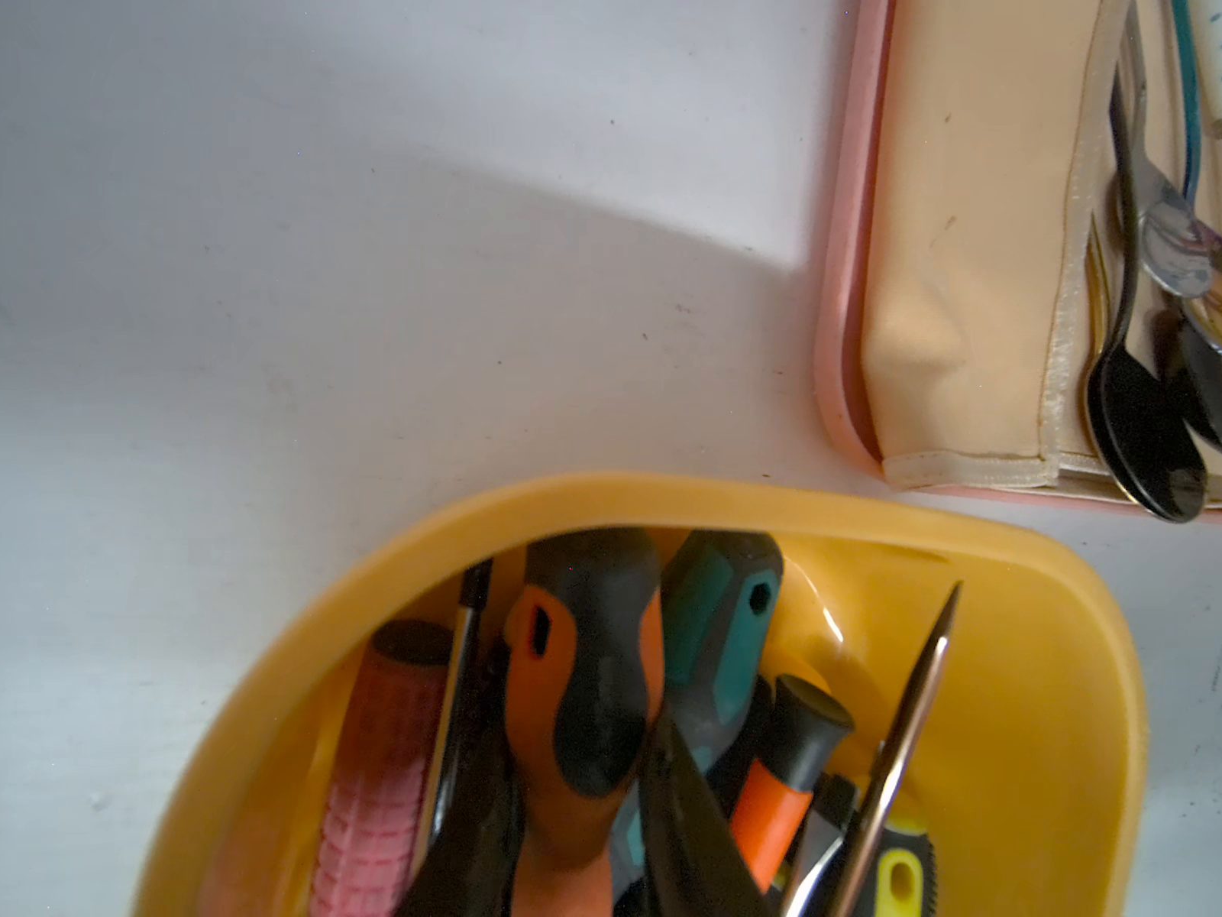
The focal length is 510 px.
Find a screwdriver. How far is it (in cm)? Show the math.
Pixel: (581, 628)
Opposite edges: (505, 724), (653, 721)
Size in the image = sqrt((653 - 505)^2 + (724 - 721)^2) = 148 px
Real size: about 2.2 cm
Depth = focal length * real size / size in the image = 510 * 2.2 / 148 = 7.6 cm
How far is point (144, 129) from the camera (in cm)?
9.4
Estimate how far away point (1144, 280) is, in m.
0.171
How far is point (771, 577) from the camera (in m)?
0.108
